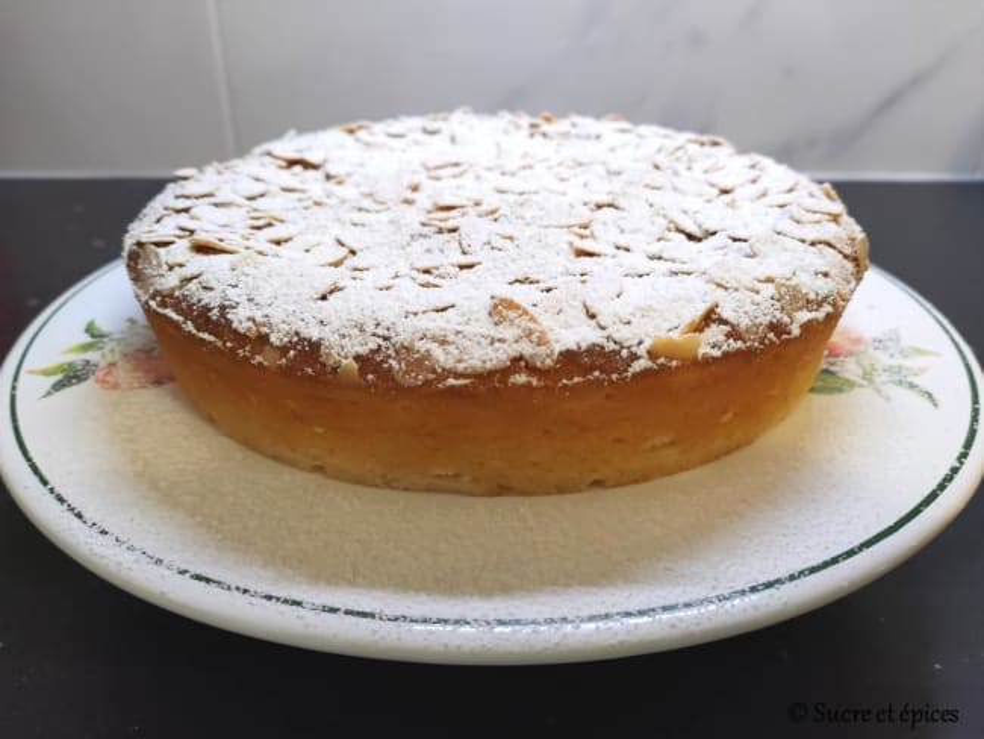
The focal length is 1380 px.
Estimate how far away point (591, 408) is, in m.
0.388
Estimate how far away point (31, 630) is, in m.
0.392
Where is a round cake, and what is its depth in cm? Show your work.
Location: (494, 299)
Endpoints: (137, 293), (851, 293)
Size in pixels = 851 - 137 = 714 px
Physical size ~ 21.3 cm
Distance from the camera = focal length * physical size / size in pixels = 1380 * 21.3 / 714 = 41.2 cm
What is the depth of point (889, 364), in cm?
45.9
